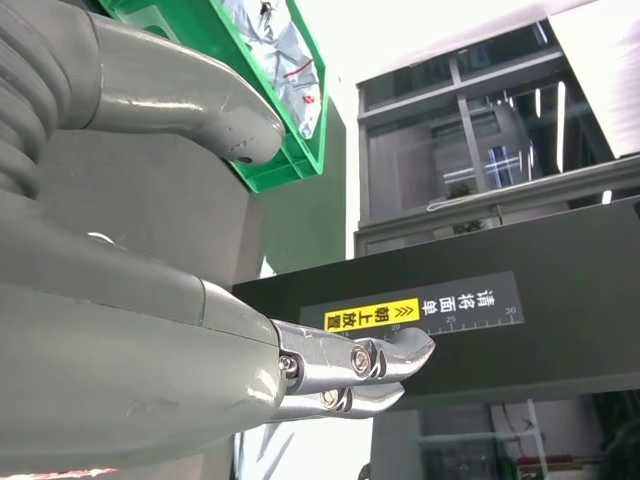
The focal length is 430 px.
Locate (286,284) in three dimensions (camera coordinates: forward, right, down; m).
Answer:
(0.411, -0.032, 0.042)

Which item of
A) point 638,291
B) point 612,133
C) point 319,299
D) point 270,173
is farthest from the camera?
point 612,133

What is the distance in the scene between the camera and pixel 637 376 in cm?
25.7

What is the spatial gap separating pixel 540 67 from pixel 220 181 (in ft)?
10.151

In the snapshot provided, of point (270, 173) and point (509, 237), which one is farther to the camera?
point (270, 173)

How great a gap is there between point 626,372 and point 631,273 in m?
0.069

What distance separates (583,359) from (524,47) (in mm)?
3393

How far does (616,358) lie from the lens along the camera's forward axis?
0.263 m

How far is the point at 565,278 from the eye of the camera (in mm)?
303

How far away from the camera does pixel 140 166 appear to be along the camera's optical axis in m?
0.363

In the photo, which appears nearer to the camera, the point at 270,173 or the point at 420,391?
the point at 420,391

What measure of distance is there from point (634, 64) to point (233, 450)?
9.899 feet

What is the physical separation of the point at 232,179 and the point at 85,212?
0.207m

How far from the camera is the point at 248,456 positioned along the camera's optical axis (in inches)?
15.15

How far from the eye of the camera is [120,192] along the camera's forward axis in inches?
13.17

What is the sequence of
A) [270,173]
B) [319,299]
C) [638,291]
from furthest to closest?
[270,173], [319,299], [638,291]

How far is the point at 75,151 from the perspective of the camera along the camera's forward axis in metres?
0.307

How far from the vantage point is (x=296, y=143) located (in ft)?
1.625

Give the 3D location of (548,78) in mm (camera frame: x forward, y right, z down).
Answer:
(2939, 1580, -1117)

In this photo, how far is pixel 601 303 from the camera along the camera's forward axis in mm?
284

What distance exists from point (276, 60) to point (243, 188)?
0.158 metres

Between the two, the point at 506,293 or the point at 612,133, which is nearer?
the point at 506,293

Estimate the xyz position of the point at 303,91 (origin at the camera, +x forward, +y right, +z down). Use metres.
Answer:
(0.513, -0.019, -0.176)
